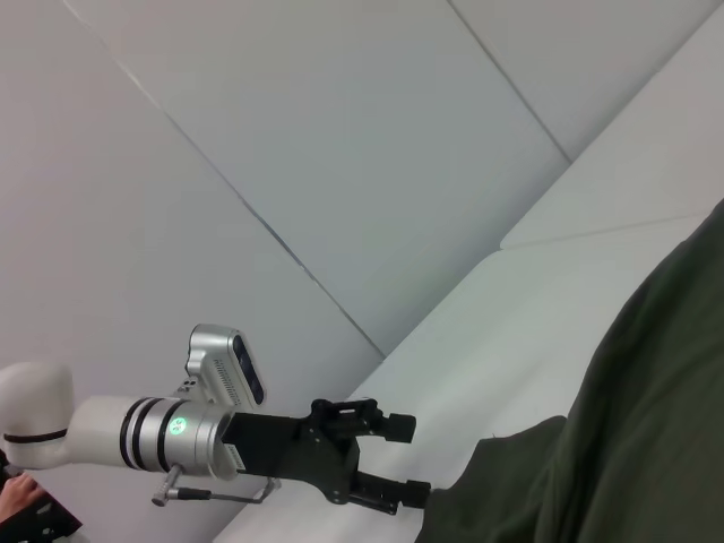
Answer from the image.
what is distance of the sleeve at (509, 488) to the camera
0.465 m.
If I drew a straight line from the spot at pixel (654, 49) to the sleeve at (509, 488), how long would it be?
0.851 m.
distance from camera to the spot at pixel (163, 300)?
0.895 m.
